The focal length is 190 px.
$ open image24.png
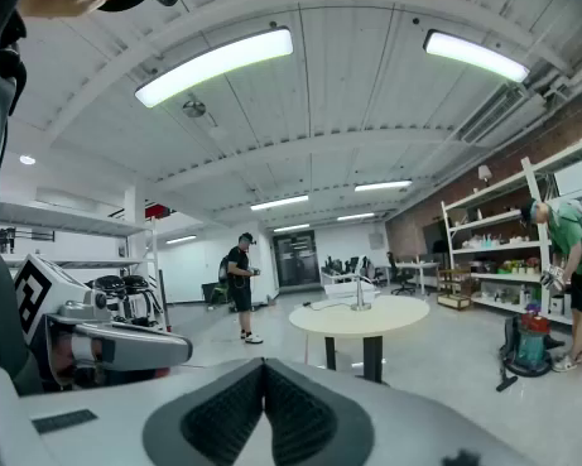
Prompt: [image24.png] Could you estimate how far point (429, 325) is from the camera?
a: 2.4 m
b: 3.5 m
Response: a

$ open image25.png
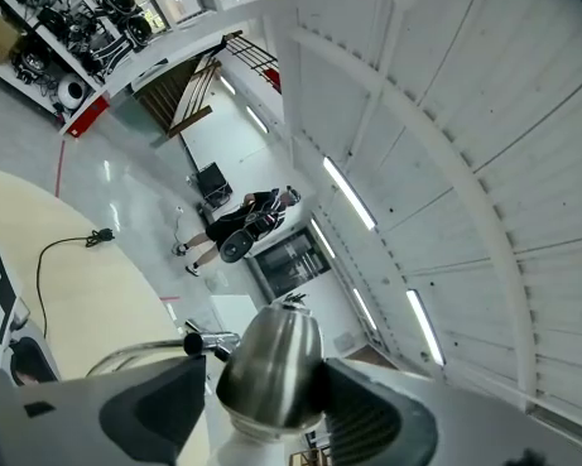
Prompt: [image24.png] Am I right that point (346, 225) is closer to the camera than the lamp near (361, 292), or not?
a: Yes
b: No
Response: b

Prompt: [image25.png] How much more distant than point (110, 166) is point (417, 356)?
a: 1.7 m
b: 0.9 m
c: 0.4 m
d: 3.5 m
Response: a

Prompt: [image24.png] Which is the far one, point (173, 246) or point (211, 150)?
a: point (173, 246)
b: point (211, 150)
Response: a

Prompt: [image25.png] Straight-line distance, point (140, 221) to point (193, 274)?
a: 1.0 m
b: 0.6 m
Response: a

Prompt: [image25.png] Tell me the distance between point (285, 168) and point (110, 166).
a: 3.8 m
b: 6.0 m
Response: a

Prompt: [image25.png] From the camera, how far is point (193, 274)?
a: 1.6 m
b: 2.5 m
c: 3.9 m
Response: b

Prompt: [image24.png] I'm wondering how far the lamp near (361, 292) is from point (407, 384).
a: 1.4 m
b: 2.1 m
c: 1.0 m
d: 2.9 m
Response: c

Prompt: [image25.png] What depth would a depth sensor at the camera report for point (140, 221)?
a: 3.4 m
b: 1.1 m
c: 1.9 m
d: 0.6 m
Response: c

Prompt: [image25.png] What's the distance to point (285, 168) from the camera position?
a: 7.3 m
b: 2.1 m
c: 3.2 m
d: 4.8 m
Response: d

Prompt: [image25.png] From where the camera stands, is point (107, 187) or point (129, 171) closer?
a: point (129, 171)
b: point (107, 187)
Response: b

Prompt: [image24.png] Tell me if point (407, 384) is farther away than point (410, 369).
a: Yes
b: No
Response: b

